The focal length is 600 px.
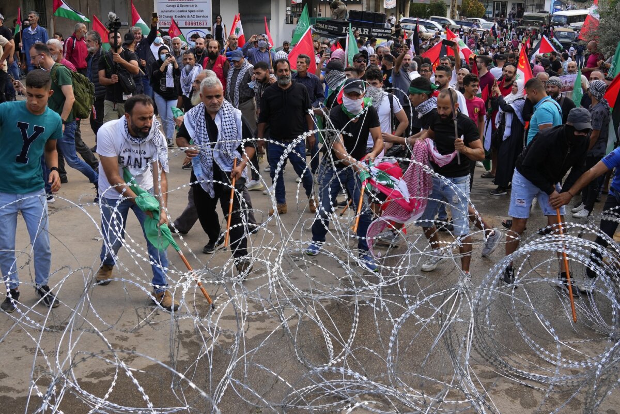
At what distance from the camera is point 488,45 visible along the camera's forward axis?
3219 centimetres

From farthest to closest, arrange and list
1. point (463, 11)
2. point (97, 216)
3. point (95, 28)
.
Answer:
point (463, 11) > point (95, 28) > point (97, 216)

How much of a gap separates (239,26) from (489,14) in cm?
6752

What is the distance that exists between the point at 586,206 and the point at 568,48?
2518 centimetres

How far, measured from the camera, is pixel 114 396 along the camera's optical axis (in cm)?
370

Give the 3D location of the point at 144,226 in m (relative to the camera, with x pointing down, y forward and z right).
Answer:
(0.16, 4.80, -1.33)

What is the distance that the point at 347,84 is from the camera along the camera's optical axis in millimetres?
5969

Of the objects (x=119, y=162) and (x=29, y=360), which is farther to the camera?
(x=119, y=162)

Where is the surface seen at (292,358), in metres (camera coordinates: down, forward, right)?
(1.06, 4.21, -0.13)

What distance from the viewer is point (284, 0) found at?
34.3 metres

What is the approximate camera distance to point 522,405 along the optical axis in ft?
12.2

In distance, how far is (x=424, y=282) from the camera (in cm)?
575

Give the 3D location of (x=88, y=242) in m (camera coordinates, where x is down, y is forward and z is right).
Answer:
(0.37, 6.25, -2.31)

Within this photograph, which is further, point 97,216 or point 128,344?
point 97,216

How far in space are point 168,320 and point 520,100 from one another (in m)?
6.24

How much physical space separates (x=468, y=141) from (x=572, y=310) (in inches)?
66.7

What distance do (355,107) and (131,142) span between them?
7.45 ft

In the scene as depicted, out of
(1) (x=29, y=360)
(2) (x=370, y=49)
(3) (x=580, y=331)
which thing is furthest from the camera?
(2) (x=370, y=49)

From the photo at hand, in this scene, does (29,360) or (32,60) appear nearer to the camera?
(29,360)

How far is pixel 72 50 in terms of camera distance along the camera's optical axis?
12.6 metres

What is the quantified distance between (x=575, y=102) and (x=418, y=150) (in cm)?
501

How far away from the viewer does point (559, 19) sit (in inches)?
1876

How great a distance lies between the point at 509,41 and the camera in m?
37.3
